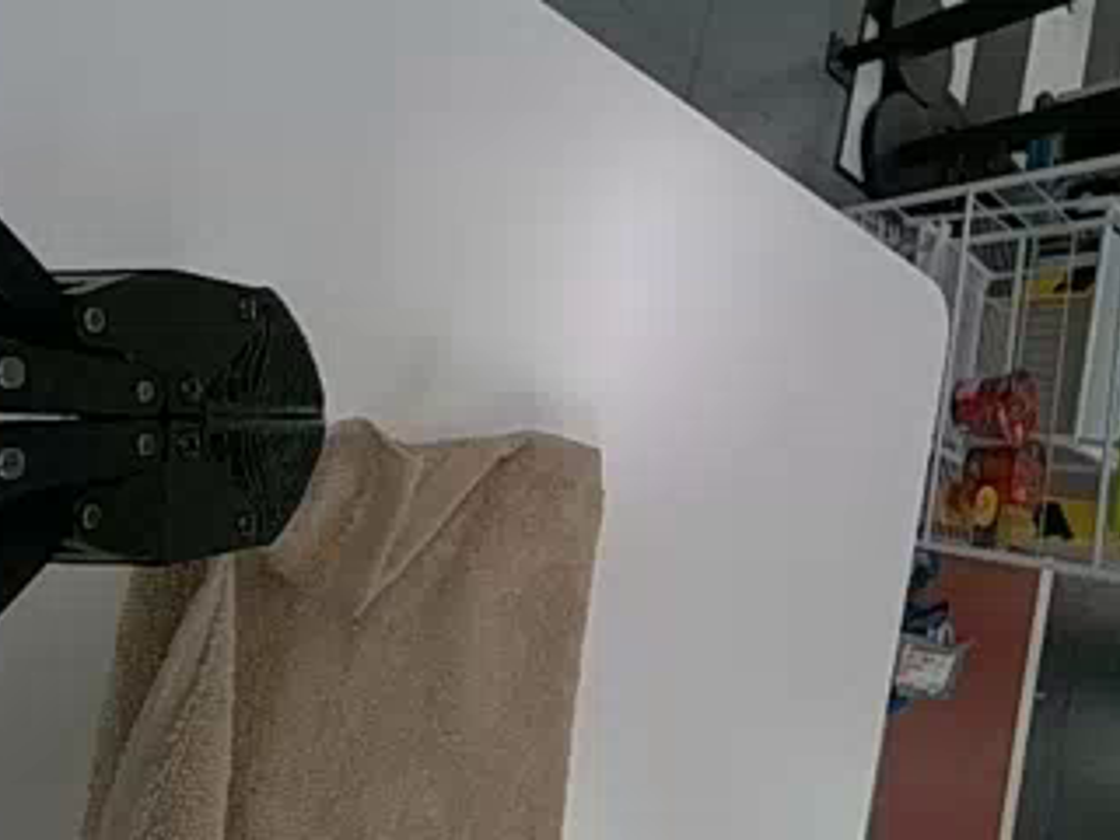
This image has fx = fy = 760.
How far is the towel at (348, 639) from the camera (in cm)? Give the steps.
Real span ≈ 18.2 cm
Edge pixels: (121, 622), (578, 657)
Apparent span = √((578 - 121)² + (657 - 622)²) = 458 px
Depth = focal length × real span / apparent span = 760 × 18.2 / 458 = 30.2 cm
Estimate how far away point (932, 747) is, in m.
2.212
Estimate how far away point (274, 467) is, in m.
0.175
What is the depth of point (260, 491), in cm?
17.0
